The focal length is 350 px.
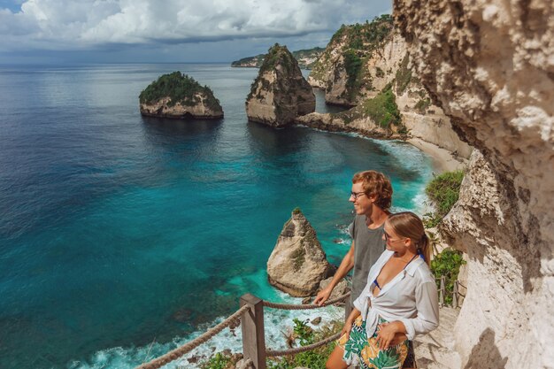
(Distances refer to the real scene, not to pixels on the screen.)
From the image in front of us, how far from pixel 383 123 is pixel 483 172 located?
187 feet

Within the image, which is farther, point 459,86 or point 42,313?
point 42,313

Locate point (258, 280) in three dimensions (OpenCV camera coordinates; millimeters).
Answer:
(-1154, 6134, 22188)

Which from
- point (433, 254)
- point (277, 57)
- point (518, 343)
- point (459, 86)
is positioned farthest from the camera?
point (277, 57)

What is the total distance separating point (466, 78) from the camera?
3.00m

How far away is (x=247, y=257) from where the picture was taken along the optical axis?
25000 millimetres

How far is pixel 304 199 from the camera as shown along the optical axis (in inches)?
1359

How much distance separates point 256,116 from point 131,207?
148 ft

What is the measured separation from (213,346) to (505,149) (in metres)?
16.9

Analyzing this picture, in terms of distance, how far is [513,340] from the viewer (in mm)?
4160

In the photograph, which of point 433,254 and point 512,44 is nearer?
point 512,44

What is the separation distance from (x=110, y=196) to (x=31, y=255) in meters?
10.9

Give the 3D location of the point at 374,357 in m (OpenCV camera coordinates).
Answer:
(1.04, 1.83, 3.71)

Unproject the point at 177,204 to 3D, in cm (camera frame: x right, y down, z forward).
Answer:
(-968, 198, 3394)

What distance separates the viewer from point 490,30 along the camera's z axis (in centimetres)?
258

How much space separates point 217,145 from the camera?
5659cm

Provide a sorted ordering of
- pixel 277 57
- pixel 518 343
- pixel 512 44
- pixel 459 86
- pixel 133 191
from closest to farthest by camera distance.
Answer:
pixel 512 44, pixel 459 86, pixel 518 343, pixel 133 191, pixel 277 57

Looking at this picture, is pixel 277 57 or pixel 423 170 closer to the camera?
pixel 423 170

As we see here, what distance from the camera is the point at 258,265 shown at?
78.4 ft

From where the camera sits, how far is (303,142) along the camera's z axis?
2285 inches

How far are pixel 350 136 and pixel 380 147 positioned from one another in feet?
27.1

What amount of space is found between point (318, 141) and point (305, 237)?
39839 millimetres

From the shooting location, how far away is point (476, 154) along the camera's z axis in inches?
219
